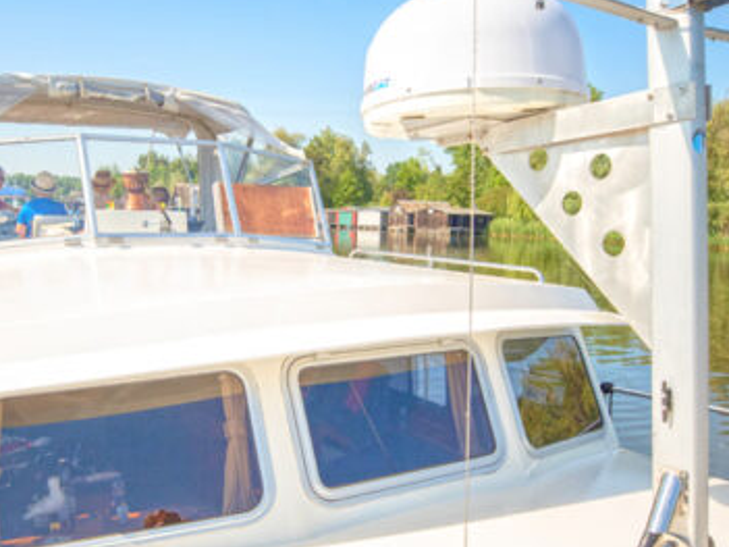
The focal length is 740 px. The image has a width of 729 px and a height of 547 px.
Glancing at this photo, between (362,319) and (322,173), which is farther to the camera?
(322,173)

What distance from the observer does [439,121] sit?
136 inches

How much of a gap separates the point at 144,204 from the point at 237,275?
2638 mm

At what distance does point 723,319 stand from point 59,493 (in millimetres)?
21679

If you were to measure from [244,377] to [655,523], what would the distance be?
5.20 ft

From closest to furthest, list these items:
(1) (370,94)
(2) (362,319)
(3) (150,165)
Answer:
(2) (362,319), (1) (370,94), (3) (150,165)

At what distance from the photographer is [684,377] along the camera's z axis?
99.0 inches

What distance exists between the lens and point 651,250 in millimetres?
2735

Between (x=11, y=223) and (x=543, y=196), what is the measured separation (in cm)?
417

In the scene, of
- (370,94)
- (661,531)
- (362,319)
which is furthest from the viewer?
(370,94)

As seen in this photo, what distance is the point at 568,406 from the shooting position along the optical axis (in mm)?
4271

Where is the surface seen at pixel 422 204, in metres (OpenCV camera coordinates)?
(5.59, -6.83, 74.80)

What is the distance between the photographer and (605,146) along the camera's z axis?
112 inches

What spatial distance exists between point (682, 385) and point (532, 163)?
108 cm

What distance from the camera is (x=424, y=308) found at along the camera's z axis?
10.2 ft

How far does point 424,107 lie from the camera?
3354mm

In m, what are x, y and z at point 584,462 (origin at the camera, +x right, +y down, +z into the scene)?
(1.19, 1.04, 4.16)

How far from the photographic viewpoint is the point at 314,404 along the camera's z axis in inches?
128

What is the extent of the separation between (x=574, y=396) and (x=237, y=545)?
224 centimetres

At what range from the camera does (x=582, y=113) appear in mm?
2849

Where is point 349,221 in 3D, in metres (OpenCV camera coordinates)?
(-1.70, -5.39, 77.10)

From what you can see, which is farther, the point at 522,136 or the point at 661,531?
the point at 522,136

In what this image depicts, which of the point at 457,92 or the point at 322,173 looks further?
the point at 322,173
